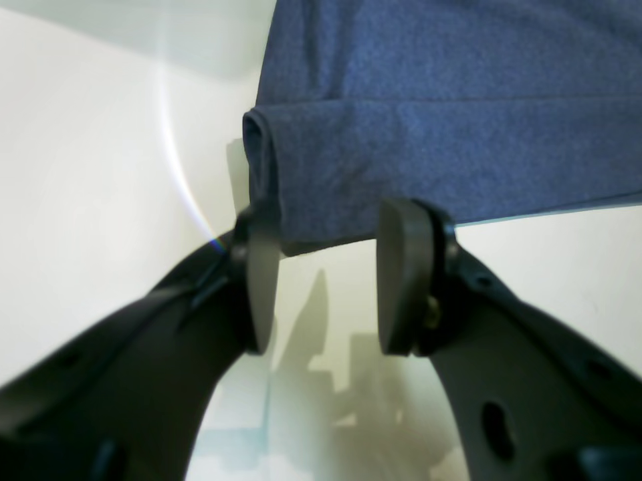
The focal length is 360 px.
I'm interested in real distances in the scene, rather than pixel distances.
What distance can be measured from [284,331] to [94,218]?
0.12 meters

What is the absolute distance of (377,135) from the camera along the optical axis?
22.7cm

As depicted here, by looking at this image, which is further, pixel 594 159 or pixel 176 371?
pixel 594 159

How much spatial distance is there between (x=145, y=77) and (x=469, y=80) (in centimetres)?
21.0

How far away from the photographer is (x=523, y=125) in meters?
0.24

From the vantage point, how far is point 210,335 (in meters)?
0.09

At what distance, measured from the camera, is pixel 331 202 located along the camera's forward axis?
0.707 ft

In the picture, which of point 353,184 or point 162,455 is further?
point 353,184

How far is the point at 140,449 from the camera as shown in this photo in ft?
0.21

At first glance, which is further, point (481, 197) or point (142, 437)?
point (481, 197)

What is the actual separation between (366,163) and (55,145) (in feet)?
0.55

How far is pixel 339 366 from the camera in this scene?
205 millimetres

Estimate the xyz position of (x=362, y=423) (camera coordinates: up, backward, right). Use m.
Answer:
(-0.103, -0.202, 0.024)

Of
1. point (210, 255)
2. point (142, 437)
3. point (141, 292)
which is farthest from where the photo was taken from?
point (141, 292)

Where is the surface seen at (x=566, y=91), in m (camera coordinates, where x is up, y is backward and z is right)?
(0.114, -0.265, 0.188)

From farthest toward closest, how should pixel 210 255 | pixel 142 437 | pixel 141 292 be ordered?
1. pixel 141 292
2. pixel 210 255
3. pixel 142 437

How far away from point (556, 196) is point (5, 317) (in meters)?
0.33

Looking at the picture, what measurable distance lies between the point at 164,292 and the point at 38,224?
15.8cm

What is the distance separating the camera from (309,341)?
0.20 meters

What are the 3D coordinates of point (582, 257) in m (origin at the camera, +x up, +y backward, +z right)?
(-0.012, -0.241, 0.183)

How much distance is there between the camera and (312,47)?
233 millimetres

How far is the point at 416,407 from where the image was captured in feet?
0.68

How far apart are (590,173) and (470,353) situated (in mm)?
244
